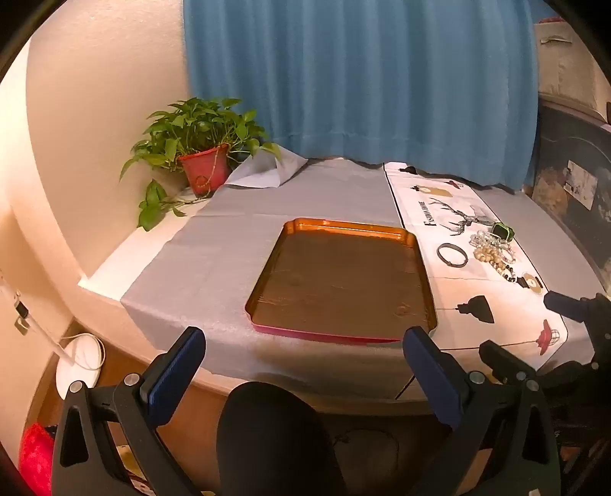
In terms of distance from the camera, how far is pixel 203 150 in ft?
1.90

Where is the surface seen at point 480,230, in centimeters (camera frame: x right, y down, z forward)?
(42.4, -6.9, 44.5)

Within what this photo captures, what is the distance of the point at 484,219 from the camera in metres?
0.48

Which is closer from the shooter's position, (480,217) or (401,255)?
(401,255)

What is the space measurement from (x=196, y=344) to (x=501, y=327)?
0.38 metres

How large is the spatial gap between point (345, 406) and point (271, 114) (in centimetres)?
92.5

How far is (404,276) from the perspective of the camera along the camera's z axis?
0.35 metres

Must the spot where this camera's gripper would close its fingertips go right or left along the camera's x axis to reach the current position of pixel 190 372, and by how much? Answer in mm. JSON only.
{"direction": "left", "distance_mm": 50}

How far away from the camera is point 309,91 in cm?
59.6

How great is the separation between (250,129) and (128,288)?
52.1 cm

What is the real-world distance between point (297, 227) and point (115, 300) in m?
0.40

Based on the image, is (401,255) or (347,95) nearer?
(401,255)

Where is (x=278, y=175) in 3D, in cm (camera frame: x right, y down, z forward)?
(-7.7, -24.9, 66.5)

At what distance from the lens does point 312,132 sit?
694 millimetres

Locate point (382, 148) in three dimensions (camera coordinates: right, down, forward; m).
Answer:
(0.262, -0.371, 0.695)

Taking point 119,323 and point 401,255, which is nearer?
point 401,255

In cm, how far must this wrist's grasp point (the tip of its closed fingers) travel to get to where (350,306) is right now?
19.7

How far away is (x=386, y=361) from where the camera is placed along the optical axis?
0.26 m

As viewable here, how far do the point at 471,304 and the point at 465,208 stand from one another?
0.37 meters

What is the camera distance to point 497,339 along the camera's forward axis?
0.24m

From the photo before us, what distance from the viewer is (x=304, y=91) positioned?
598 millimetres

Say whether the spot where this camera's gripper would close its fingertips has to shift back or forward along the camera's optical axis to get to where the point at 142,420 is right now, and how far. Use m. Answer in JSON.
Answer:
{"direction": "back", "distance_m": 0.086}

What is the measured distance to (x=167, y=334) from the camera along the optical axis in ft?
1.13

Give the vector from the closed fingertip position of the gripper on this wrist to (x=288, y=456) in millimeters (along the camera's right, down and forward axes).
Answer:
(-15, 158, 39)

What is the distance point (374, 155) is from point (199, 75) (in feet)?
2.28

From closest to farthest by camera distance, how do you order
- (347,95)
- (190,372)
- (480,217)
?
1. (190,372)
2. (480,217)
3. (347,95)

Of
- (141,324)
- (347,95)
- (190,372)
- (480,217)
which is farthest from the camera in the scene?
(347,95)
